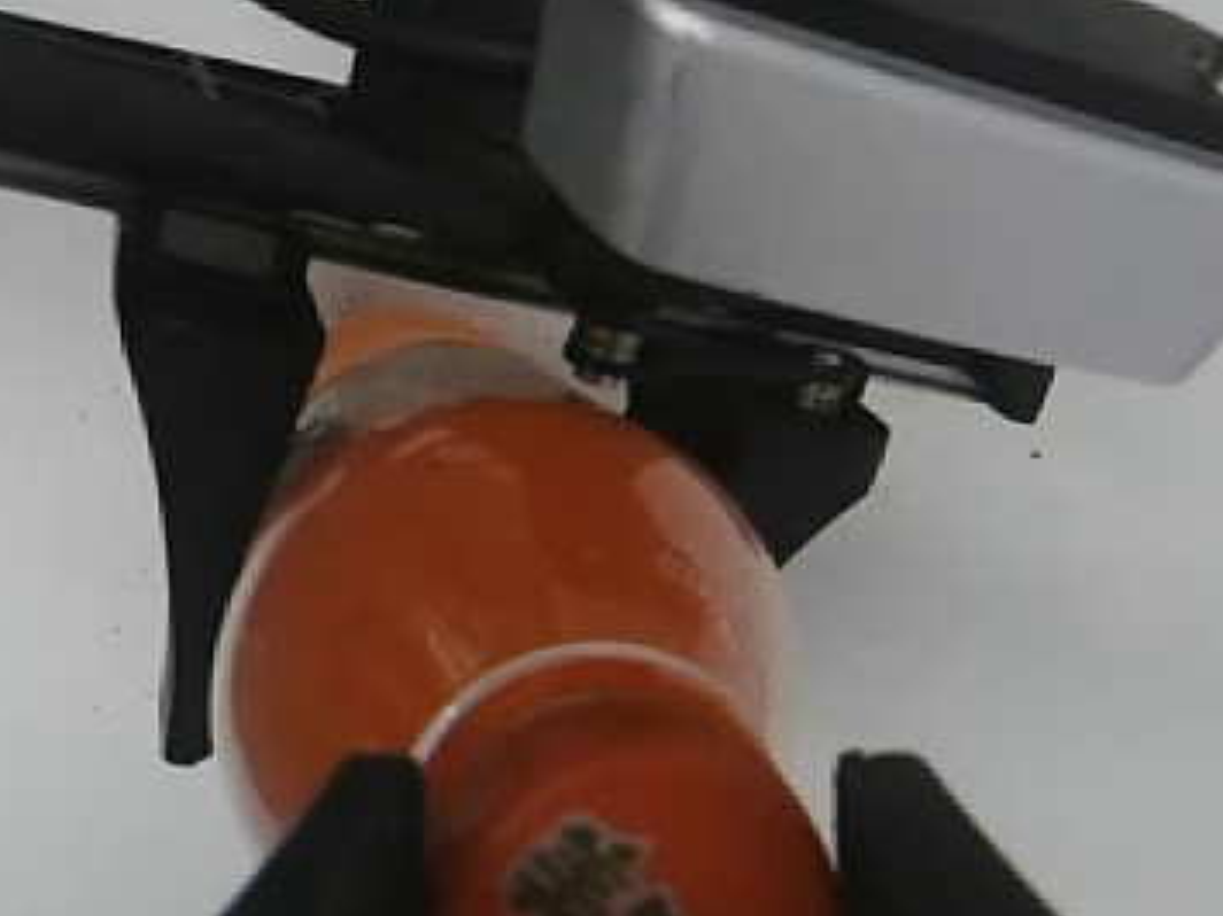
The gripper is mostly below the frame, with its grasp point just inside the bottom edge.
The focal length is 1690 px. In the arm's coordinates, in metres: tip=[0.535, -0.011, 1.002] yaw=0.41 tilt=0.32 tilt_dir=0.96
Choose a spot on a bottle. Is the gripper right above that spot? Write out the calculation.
Bottle: at (501, 587)
Going straight down, the gripper lands at: (636, 887)
Gap right in the image ≈ -0.003 m
Gap up in the image ≈ 0.015 m
Image right, in the arm's axes = (cos(yaw), sin(yaw)) = (cos(0.41), sin(0.41)) = (0.917, 0.399)
Image up, in the arm's axes = (-sin(yaw), cos(yaw)) = (-0.399, 0.917)
Move = gap right * image right + gap up * image up = -0.003 * (0.917, 0.399) + 0.015 * (-0.399, 0.917) = (-0.009, 0.013) m
Goal = tip + move = (0.535, -0.011) + (-0.009, 0.013) = (0.526, 0.002) m
Length of the move = sqrt((-0.009)^2 + 0.013^2) = 0.016 m
Lined up (within 0.02 m)? 0.016 < 0.02, so yes
